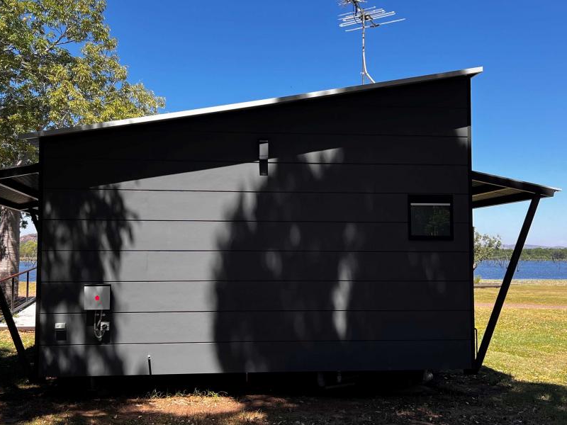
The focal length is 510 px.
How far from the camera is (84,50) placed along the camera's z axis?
42.1ft

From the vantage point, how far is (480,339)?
11.2 metres

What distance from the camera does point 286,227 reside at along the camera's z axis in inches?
228

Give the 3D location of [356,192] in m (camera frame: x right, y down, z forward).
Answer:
(0.85, -0.24, 5.95)

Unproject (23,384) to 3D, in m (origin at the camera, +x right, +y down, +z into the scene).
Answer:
(-3.29, 2.18, 6.23)

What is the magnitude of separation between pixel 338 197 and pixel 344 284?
101 cm

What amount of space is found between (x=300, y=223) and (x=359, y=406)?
2.12 metres

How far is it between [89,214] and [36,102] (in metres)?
8.85

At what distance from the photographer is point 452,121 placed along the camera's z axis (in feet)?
20.2

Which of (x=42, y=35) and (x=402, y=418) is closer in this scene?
(x=402, y=418)

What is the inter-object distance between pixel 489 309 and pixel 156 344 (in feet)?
53.5

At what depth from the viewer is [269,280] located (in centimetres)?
571

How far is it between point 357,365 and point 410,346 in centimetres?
65

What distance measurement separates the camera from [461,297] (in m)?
5.97

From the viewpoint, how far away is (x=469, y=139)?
616 cm

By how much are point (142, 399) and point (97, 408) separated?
1.76ft

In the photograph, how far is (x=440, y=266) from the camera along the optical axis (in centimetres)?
597

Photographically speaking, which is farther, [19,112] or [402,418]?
[19,112]

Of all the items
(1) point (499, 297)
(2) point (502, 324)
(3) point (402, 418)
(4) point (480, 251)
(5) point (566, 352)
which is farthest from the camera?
(4) point (480, 251)

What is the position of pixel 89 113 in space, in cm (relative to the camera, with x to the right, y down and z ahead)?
(-458, -234, 1171)

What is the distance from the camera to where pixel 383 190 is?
5.99m

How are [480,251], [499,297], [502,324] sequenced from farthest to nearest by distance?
[480,251], [502,324], [499,297]

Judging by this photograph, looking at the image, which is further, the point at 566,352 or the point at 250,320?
the point at 566,352
